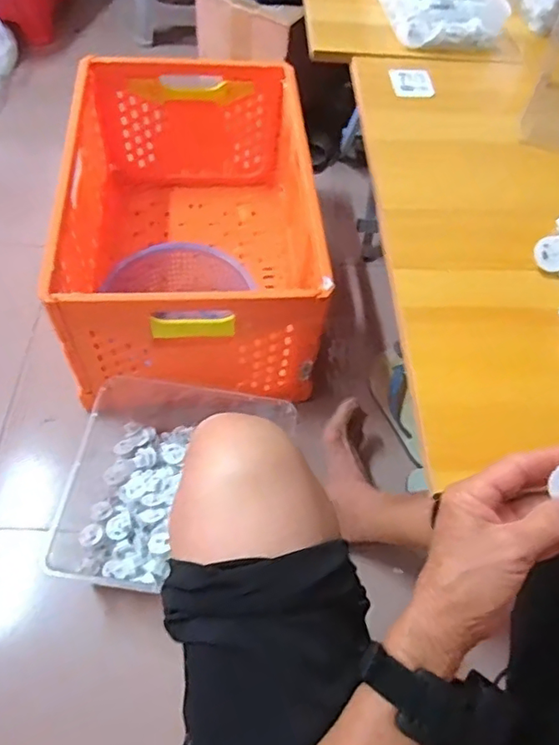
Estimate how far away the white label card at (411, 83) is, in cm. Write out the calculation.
Endpoints: (390, 84), (433, 84)
Actual span ≈ 5.4 cm
Span in pixels = 433 - 390 = 43 px
Focal length ≈ 560 px
Distance from the camera = focal length × actual span / span in pixels = 560 × 5.4 / 43 = 70.3 cm
